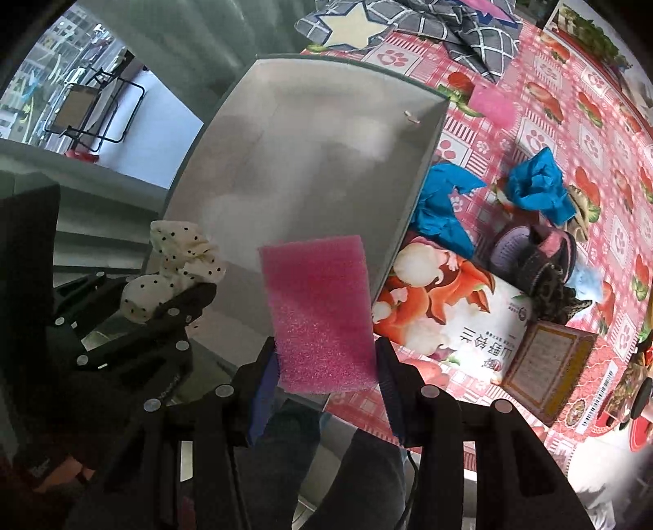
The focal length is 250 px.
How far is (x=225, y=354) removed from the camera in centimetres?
19.1

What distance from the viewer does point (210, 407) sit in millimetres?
65

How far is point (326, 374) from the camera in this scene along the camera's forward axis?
0.107 meters

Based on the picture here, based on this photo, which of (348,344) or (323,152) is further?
(323,152)

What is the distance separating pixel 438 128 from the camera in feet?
0.529

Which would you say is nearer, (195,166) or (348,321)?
(348,321)

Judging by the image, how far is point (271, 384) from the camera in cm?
9.1

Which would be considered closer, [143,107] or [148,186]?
[148,186]

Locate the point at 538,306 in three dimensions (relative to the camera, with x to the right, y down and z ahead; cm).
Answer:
(19.9, 2.7, 17.7)

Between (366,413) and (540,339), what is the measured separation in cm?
19.3

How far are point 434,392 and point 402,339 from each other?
0.409 ft

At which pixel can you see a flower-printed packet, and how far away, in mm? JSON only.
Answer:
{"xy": [440, 309], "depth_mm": 188}

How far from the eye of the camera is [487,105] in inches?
8.83

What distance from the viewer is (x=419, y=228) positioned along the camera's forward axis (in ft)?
0.651

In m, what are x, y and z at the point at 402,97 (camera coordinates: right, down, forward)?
(0.070, -0.174, 0.189)

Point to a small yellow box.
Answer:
(547, 366)

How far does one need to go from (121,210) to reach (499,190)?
80.7 cm

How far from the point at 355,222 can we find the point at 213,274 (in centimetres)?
15.0

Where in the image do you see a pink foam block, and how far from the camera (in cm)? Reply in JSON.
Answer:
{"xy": [318, 306], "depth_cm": 10.6}

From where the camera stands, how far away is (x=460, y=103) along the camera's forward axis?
0.792ft

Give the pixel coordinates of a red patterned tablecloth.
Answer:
[551,134]
